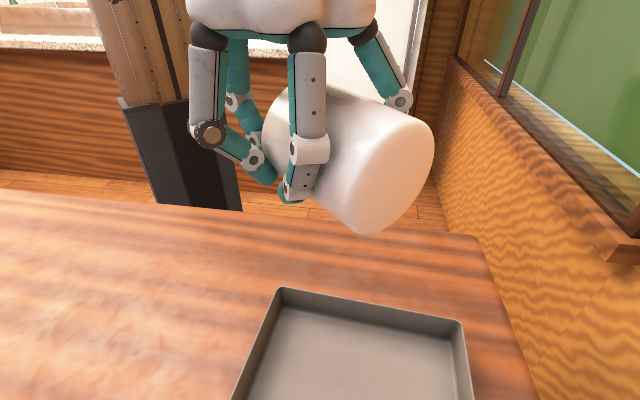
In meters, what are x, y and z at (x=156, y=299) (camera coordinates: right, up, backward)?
(-0.262, -0.160, -0.492)

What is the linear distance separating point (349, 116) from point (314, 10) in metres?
0.06

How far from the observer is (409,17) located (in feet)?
4.92

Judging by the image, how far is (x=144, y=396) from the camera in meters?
0.38

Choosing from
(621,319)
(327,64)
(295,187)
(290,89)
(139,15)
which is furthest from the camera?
(327,64)

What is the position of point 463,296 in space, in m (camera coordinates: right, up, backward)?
(0.234, -0.157, -0.499)

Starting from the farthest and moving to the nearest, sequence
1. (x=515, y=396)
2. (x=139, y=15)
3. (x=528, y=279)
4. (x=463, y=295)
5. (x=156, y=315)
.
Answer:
(x=528, y=279), (x=139, y=15), (x=463, y=295), (x=156, y=315), (x=515, y=396)

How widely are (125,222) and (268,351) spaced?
43.8 cm

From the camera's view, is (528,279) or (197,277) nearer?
(197,277)

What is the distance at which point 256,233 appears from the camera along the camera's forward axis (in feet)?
2.03

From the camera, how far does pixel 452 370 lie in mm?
401

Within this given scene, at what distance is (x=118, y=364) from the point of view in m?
0.41

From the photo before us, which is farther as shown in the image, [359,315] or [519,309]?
[519,309]

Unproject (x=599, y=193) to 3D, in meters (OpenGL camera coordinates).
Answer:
(0.644, 0.015, -0.706)

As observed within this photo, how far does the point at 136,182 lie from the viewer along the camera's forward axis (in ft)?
7.37

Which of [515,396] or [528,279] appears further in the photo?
[528,279]

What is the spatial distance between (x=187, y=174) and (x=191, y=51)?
997 millimetres

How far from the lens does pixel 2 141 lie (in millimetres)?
2220

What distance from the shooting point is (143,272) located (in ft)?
1.76

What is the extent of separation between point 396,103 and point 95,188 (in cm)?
257.4

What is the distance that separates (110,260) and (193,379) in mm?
300

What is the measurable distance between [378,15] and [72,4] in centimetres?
214.9

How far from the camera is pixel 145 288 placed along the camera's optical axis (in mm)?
509
